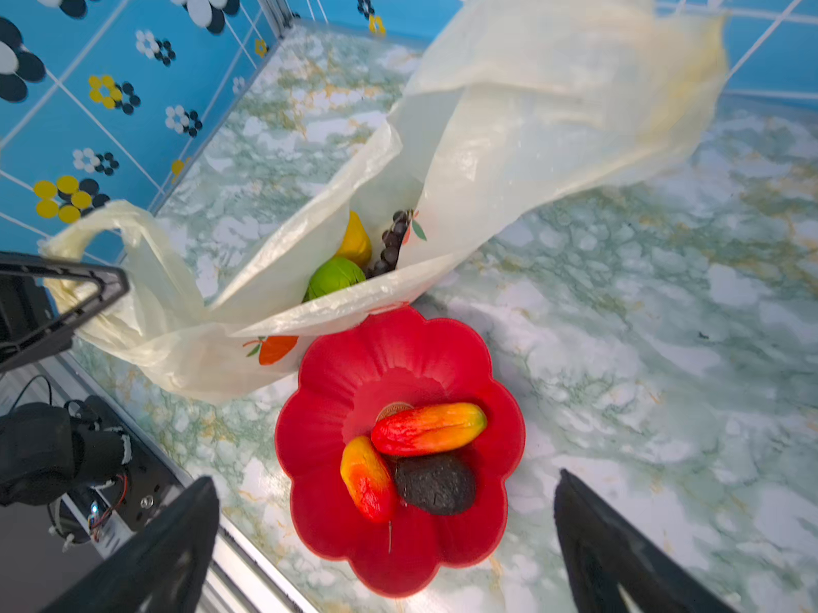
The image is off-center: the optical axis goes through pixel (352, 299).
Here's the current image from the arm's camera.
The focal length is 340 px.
[request] What is the position of the yellow-orange-red mango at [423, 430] in mm, measured from the camera along the axes x right, y up, z backward?
[reply] (40, -125, -344)
